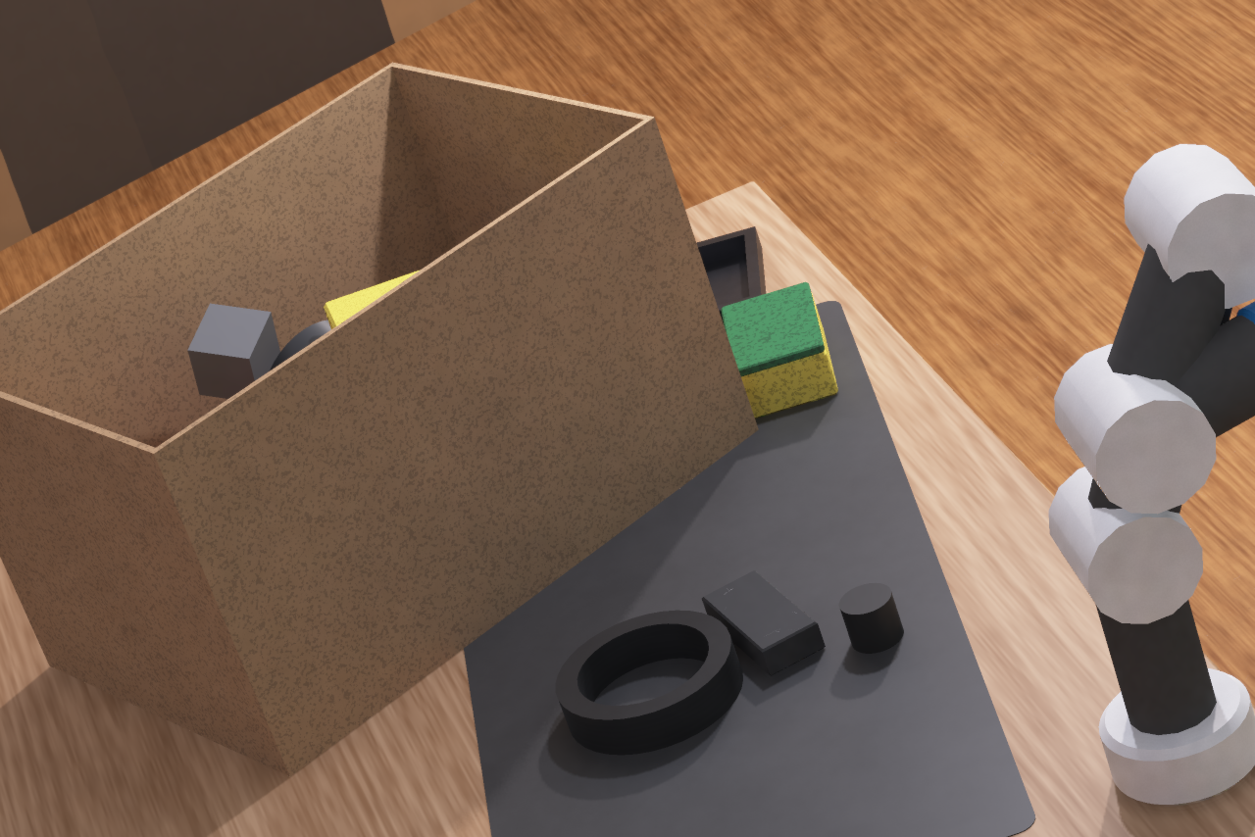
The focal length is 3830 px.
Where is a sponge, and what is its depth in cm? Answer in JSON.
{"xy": [780, 349], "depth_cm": 234.9}
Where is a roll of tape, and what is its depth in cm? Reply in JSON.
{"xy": [661, 712], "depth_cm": 206.9}
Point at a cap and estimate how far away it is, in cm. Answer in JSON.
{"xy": [871, 617], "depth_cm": 208.5}
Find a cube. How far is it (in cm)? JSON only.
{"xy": [232, 349], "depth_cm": 230.8}
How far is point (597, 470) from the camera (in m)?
2.272
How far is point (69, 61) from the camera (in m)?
4.794
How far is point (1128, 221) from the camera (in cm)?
181.8
